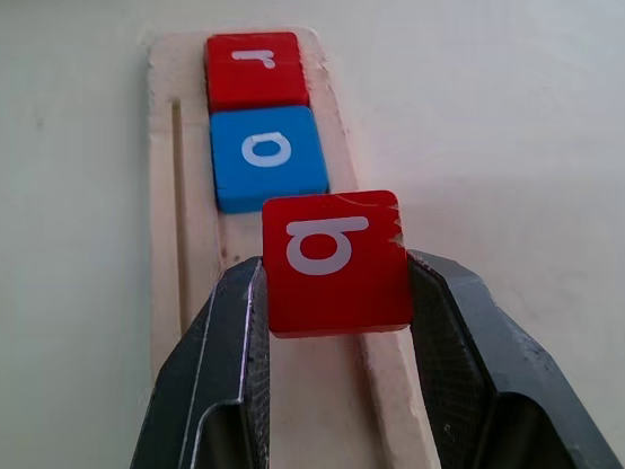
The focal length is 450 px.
- distance camera the spot at [610, 267]
Reply in plain English.
- It's 129 mm away.
- Pick the farther one: the spot at [164, 271] or the spot at [450, 124]. Reply in plain English.
- The more distant is the spot at [450, 124].
- Distance of the spot at [221, 401] from the lens? Reply in plain English.
- It's about 57 mm away.
- Find the distance between the spot at [111, 391] and the camera. Reply in plain English.
- 103 mm from the camera.
- What's the distance from my viewpoint to the spot at [292, 357]? Reply in plain English.
- Around 108 mm.
- What distance is the spot at [194, 357] from the camera at? Reply in plain English.
- The spot at [194, 357] sits about 64 mm away.
- In three-dimensional space, how far apart are the spot at [610, 267] and the spot at [221, 401]? Reply in plain English.
- Straight line: 121 mm.
